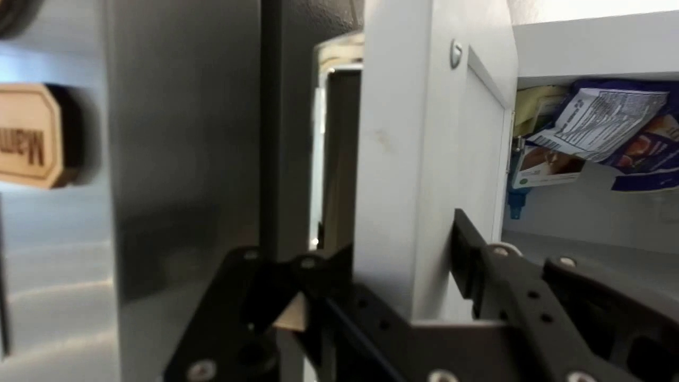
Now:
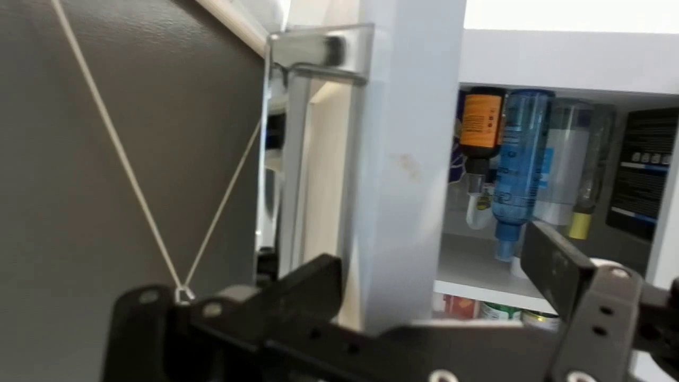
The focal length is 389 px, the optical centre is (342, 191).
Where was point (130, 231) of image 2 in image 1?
hidden
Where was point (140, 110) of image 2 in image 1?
hidden
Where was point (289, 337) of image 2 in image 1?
on the gripper
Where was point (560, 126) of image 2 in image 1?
out of view
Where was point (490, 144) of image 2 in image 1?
out of view
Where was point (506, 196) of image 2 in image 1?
out of view
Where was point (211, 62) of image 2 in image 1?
hidden
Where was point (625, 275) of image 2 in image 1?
on the gripper
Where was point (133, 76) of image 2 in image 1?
hidden
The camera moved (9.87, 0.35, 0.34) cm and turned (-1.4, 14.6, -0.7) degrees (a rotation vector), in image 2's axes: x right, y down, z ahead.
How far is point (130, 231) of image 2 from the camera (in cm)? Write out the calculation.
In image 1: hidden, so can't triangulate
Depth ~ 27.9 cm
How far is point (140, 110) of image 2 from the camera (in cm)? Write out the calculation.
In image 1: hidden, so can't triangulate
Depth ~ 27.9 cm
